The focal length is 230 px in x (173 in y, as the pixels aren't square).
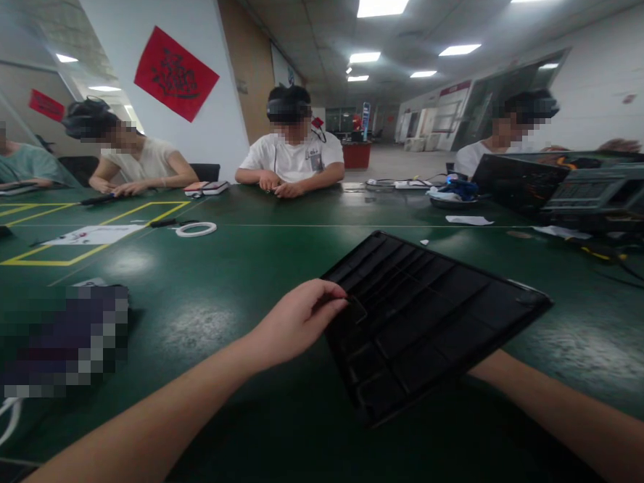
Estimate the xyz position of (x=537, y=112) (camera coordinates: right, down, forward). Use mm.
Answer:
(988, -787, 1104)

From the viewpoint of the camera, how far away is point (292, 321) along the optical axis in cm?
20.8

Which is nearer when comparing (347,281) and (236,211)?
(347,281)

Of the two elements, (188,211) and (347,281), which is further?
(188,211)

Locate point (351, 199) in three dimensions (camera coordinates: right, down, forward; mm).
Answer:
(124, -233, 968)

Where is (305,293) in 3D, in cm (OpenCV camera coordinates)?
(-1.7, 7.1, 22.8)

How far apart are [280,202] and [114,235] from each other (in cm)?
58.2

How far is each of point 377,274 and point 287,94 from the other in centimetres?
112.4

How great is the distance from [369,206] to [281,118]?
2.219 feet

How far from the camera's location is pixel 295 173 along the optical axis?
1.232 metres

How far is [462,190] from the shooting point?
0.763 metres

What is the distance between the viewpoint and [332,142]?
3.905ft

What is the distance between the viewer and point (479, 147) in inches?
53.72

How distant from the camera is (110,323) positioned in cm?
33.4

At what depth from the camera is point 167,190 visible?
48.91 inches

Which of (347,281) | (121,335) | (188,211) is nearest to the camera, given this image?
(347,281)

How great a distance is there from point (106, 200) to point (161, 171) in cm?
36.2

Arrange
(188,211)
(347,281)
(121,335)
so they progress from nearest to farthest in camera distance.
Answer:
1. (347,281)
2. (121,335)
3. (188,211)

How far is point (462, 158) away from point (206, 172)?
159.8 cm

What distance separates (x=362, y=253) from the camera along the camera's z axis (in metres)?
0.331

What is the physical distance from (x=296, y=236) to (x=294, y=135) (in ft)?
2.622

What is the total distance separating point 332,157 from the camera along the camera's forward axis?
1.175 m
